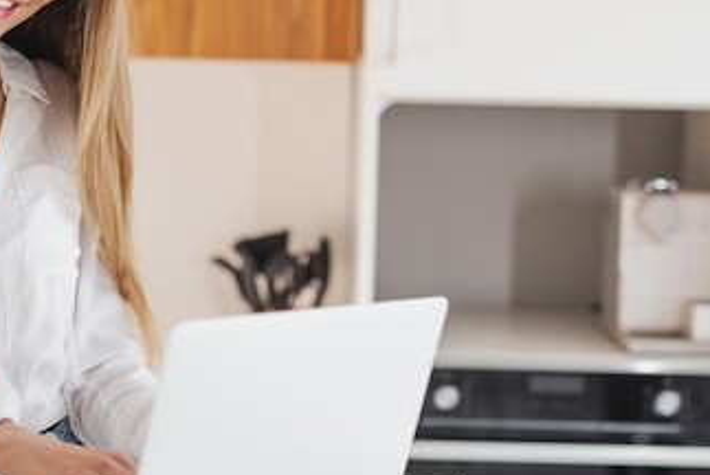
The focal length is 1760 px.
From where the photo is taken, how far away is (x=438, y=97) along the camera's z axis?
271cm

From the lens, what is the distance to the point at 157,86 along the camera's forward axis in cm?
301

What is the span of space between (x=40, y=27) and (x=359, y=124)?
39.1 inches

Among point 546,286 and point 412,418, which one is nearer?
point 412,418

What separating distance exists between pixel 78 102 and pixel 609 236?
1427 mm

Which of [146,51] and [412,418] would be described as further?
[146,51]

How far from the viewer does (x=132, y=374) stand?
1757 mm

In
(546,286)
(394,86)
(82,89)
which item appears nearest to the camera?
(82,89)

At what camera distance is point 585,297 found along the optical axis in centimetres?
324

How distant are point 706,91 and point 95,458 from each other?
1.60m

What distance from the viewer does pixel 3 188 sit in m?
1.75

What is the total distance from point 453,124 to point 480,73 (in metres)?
0.48

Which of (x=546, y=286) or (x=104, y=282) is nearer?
(x=104, y=282)

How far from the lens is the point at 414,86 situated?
106 inches

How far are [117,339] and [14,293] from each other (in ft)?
0.41

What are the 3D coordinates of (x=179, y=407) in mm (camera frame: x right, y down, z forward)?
(-121, 117, 1201)

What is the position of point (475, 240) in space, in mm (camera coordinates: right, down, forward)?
(219, 6, 3214)

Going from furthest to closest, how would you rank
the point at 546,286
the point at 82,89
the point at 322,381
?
the point at 546,286, the point at 82,89, the point at 322,381

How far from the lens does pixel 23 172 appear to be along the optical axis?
5.78 feet

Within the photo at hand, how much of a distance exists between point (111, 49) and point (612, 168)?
1.60 m

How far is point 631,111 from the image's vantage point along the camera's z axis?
321cm

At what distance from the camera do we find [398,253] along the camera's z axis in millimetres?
3215

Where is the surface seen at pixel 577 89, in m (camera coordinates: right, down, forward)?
(0.34, -0.23, 2.72)
